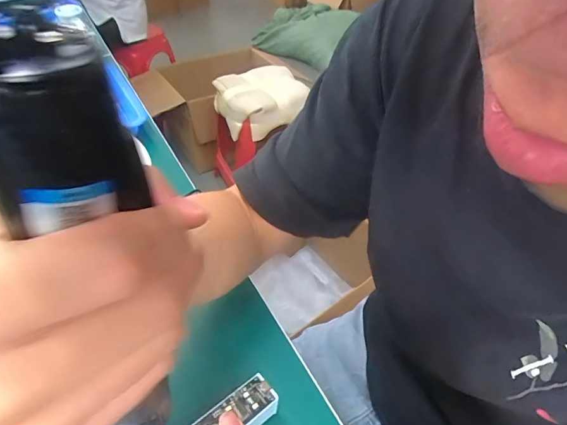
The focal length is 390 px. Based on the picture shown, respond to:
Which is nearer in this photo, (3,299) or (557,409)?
(3,299)

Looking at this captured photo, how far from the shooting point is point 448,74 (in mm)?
253

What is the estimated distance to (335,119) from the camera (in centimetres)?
30.2

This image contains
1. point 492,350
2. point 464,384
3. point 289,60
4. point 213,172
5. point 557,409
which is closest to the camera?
point 557,409

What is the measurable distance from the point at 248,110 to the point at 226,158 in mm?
388

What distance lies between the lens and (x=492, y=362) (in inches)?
11.75

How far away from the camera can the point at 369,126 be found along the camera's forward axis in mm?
291

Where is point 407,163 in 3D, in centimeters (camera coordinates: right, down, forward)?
(9.3, -3.7, 28.9)

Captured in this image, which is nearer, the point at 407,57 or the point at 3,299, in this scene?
the point at 3,299

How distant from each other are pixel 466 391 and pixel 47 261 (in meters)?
0.352

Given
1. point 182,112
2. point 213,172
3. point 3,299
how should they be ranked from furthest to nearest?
point 213,172, point 182,112, point 3,299

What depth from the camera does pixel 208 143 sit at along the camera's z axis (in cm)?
167.5

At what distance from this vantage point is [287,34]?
107.09 inches

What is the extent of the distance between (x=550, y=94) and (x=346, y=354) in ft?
1.584

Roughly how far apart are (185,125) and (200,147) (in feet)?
0.434

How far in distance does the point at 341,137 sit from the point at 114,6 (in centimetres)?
156.1

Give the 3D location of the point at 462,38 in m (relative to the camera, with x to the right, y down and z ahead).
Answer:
(0.115, -0.112, 0.245)

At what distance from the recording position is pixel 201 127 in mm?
1618

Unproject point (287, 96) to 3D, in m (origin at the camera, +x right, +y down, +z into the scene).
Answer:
(0.017, -0.431, 1.429)

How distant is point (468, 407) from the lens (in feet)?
1.121

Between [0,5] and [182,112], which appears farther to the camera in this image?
[182,112]

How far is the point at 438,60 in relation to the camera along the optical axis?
254 mm
